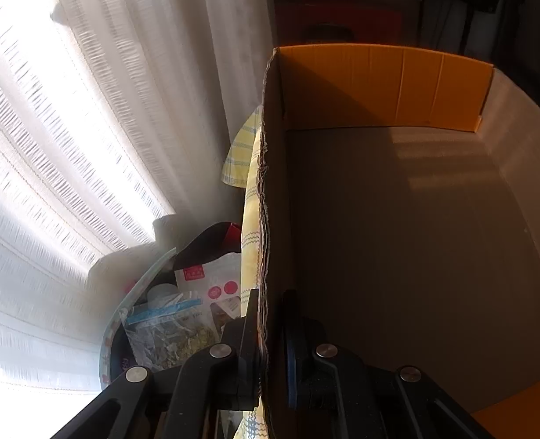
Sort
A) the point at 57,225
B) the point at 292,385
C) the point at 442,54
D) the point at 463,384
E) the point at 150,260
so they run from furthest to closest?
the point at 150,260, the point at 57,225, the point at 442,54, the point at 463,384, the point at 292,385

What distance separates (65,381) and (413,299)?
45.3cm

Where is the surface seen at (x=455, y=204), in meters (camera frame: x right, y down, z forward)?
(0.158, -0.017, 0.194)

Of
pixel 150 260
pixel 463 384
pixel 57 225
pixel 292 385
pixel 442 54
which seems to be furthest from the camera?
pixel 150 260

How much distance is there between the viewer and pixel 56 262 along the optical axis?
0.862 feet

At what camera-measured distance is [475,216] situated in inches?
7.28

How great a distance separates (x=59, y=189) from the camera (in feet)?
0.780

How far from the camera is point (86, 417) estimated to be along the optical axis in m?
0.043

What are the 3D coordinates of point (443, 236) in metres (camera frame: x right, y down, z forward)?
(0.135, 0.011, 0.180)

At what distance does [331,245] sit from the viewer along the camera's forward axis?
19.4cm

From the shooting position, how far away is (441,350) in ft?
0.475

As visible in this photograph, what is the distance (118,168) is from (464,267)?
0.384 metres

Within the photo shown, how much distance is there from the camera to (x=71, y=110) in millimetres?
211

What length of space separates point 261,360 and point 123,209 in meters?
0.337

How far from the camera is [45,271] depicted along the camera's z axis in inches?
9.52

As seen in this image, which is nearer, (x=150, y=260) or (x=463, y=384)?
(x=463, y=384)

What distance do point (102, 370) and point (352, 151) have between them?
478mm

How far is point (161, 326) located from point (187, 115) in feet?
1.072

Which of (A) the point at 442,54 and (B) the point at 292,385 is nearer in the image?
(B) the point at 292,385

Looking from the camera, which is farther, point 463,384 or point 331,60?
point 331,60

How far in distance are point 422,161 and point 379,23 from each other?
1.474ft

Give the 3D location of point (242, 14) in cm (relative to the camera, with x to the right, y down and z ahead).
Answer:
(-3.3, -23.4, 24.2)

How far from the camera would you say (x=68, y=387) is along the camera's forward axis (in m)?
0.263
